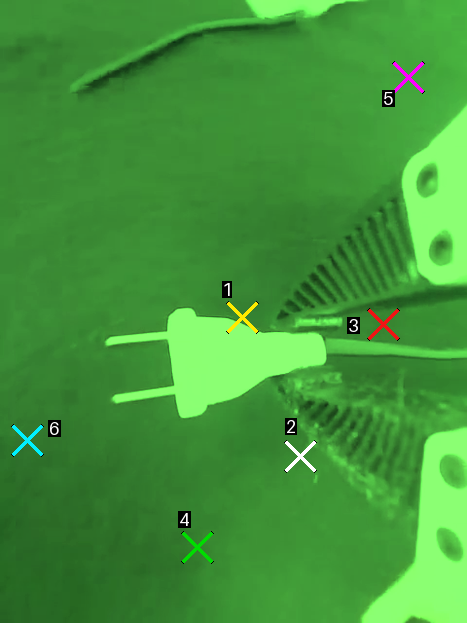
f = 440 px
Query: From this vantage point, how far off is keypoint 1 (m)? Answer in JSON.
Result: {"answer_m": 0.155}
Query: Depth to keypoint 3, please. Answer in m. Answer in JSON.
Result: {"answer_m": 0.162}
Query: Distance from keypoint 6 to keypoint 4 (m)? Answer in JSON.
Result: {"answer_m": 0.058}
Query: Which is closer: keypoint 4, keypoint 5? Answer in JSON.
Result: {"answer": "keypoint 4"}
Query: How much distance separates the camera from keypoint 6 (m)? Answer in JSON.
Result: {"answer_m": 0.129}
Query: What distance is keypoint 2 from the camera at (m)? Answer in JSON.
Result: {"answer_m": 0.142}
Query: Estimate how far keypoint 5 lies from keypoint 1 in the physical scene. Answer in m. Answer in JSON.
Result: {"answer_m": 0.162}
